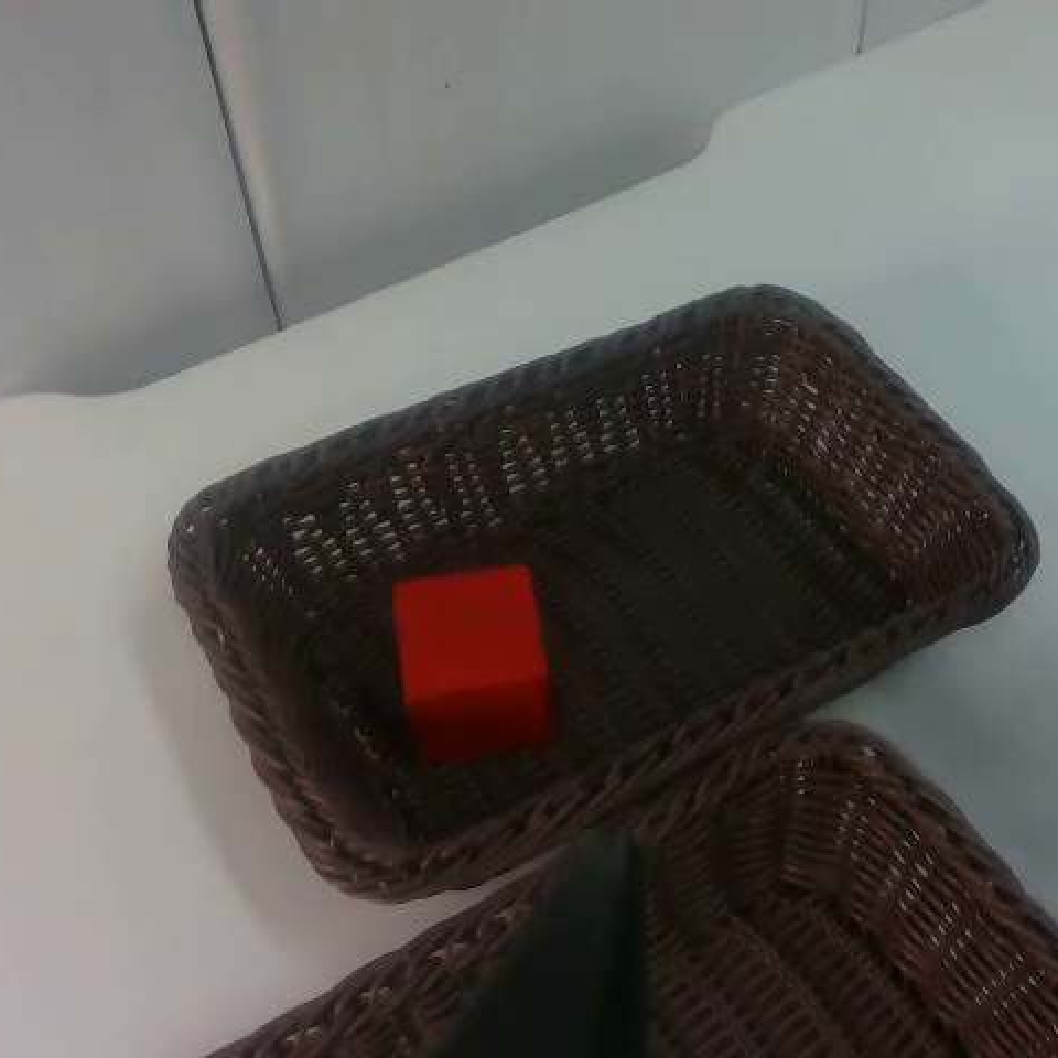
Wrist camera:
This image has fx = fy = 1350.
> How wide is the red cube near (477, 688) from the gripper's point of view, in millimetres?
50
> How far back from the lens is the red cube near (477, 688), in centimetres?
46.4
